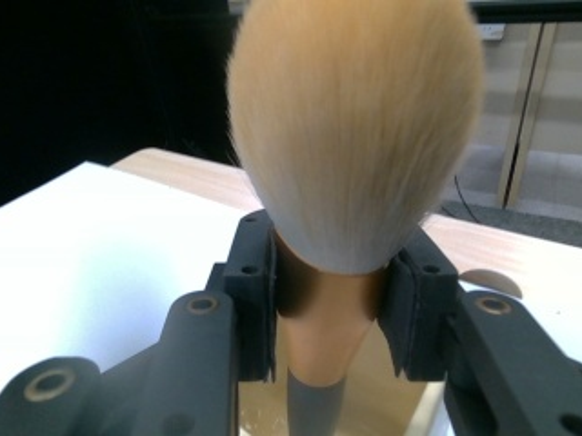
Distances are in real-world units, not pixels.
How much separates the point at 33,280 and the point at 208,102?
3.534 feet

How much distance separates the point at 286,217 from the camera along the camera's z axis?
0.236ft

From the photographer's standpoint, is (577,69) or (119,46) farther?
(119,46)

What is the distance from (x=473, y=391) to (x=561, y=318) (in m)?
0.25

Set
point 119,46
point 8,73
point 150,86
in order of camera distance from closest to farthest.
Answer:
point 8,73
point 119,46
point 150,86

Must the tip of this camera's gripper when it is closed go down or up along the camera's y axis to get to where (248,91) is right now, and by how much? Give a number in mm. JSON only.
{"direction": "up", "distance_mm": 26}

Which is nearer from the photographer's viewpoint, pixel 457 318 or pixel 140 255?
pixel 457 318

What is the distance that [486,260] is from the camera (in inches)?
13.29

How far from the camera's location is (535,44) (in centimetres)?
110.4

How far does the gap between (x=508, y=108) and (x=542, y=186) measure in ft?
1.06

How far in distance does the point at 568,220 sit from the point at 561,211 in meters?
0.04

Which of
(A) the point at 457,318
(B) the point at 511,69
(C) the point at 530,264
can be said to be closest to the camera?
(A) the point at 457,318

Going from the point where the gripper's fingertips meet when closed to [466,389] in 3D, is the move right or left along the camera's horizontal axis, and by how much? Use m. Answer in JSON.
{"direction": "right", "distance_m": 0.022}

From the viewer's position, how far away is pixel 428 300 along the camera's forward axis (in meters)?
0.07

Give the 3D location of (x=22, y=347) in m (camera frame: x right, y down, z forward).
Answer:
(-0.206, 0.100, 0.300)

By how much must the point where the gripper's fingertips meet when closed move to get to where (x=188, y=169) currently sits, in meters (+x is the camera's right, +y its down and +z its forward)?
(-0.153, -0.074, 0.444)

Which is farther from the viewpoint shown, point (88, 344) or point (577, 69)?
point (577, 69)

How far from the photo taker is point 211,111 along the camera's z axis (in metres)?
1.36

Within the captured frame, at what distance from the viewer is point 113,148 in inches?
53.17

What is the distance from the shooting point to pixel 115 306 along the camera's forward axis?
12.81 inches

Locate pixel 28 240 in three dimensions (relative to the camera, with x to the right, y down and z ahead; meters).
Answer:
(-0.284, 0.025, 0.423)

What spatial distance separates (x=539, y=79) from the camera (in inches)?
45.39

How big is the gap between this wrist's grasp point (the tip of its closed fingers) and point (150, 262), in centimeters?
29.2

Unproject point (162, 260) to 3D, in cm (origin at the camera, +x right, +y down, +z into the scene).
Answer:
(-11.9, 4.0, 36.6)

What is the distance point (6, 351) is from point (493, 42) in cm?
132.8

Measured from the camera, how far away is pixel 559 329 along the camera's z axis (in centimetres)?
25.6
